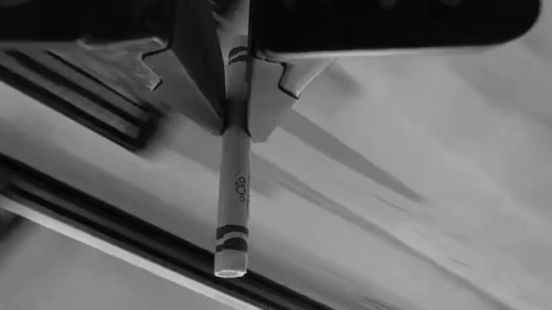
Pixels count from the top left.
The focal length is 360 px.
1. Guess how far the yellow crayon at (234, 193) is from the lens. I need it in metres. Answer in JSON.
{"result_m": 0.096}
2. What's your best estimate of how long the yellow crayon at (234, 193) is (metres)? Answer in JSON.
{"result_m": 0.070}
